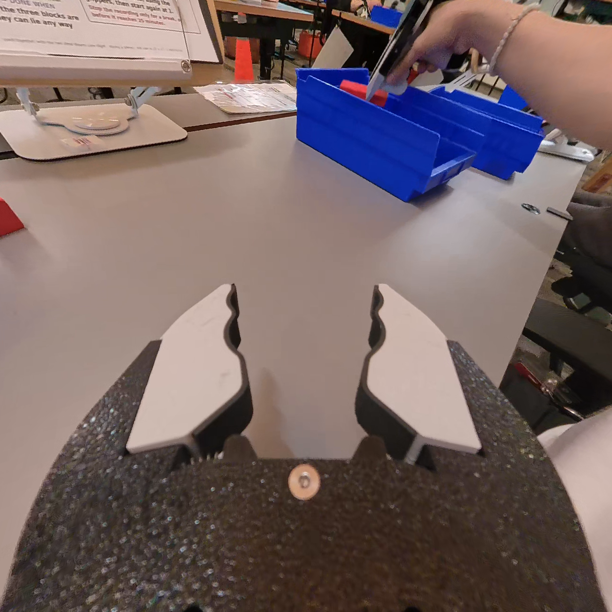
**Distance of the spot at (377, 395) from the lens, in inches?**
2.8

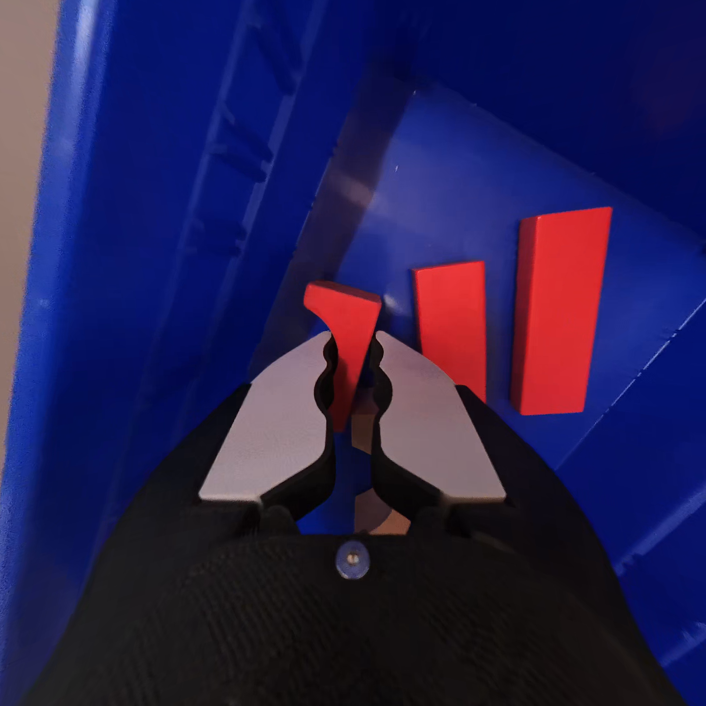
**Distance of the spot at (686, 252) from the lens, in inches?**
5.2

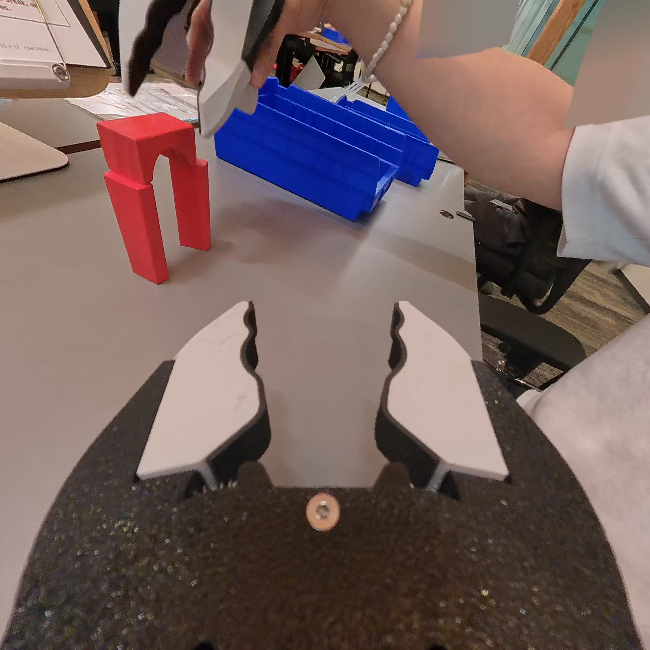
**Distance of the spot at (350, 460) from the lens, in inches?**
7.9

